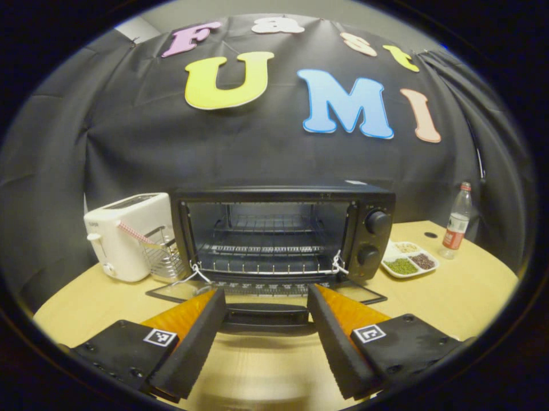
From the viewpoint of this photo, the spot at pixel [166, 230] is 379mm away.
From the lens, the spot at pixel [285, 83] is about 506mm away.
Of the spot at pixel [249, 300] and the spot at pixel [168, 188], the more remote from the camera is the spot at pixel [168, 188].
Between the spot at pixel [222, 137] and the spot at pixel [116, 228], the one more in the foreground is the spot at pixel [116, 228].
Looking through the camera, the spot at pixel [106, 238] is about 233mm away.
